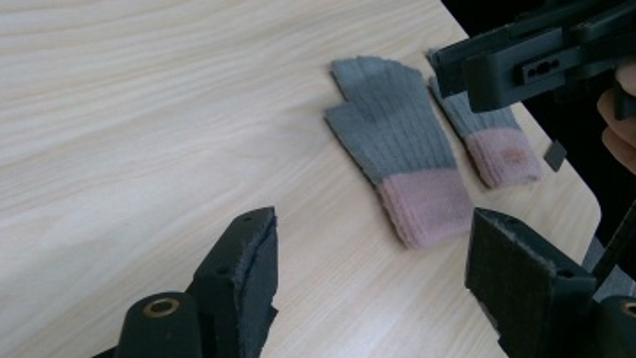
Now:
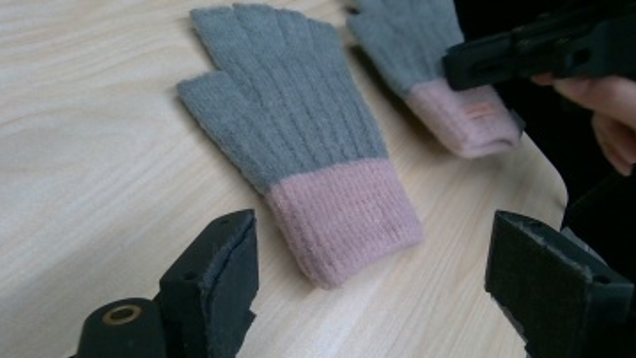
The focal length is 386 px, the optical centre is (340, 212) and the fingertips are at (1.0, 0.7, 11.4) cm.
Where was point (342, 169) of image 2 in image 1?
[427, 173]
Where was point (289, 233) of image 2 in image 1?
[394, 210]
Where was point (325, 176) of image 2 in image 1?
[416, 176]
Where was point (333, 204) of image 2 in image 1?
[422, 195]
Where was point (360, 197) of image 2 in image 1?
[438, 193]
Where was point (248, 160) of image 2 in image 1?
[369, 161]
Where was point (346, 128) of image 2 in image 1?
[429, 145]
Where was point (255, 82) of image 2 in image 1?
[371, 110]
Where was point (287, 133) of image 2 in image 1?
[392, 146]
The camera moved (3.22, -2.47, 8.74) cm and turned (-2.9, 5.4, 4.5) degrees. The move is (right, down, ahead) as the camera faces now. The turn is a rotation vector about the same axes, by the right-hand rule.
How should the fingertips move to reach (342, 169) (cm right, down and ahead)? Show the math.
In image 1: (427, 173)
Lens distortion: small
With the camera's turn undone = (427, 173) rotated by (2.9, -5.4, -4.5) degrees = (386, 149)
Shift in x = 386 - 342 = 44 px
Pixels from centre = 386 - 340 = 46 px
Depth = (focal length * move right - pixels from centre * move ahead) / shift = (386 * 3.22 - 46 * 8.74) / 44 = (1242.92 - 402.04) / 44 = 840.88 / 44 = 19.1 cm
Right of the camera = (x - centre x) * depth / focal length = (342 - 340) * 19.1 / 386 = 0.1 cm
Down from the camera = (y - centre y) * depth / focal length = (169 - 212) * 19.1 / 386 = -2.1 cm
From the fingertips = (right, down, depth) - fingertips = (0.1, -2.1, 19.1) - (1.0, 0.7, 11.4) = (-0.9, -2.8, 7.7) cm
Would closing now pinch that exact spot? no
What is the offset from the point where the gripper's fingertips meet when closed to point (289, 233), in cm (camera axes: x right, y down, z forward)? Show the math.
In image 1: (394, 210)
Lens distortion: small
With the camera's turn undone = (394, 210) rotated by (2.9, -5.4, -4.5) degrees = (356, 188)
Shift in x = 356 - 289 = 67 px
Pixels from centre = 356 - 340 = 16 px
Depth = (focal length * move right - pixels from centre * move ahead) / shift = (386 * 3.22 - 16 * 8.74) / 67 = (1242.92 - 139.84) / 67 = 1103.08 / 67 = 16.5 cm
Right of the camera = (x - centre x) * depth / focal length = (289 - 340) * 16.5 / 386 = -2.2 cm
Down from the camera = (y - centre y) * depth / focal length = (233 - 212) * 16.5 / 386 = 0.9 cm
From the fingertips = (right, down, depth) - fingertips = (-2.2, 0.9, 16.5) - (1.0, 0.7, 11.4) = (-3.2, 0.2, 5.1) cm
Would closing now pinch that exact spot? no
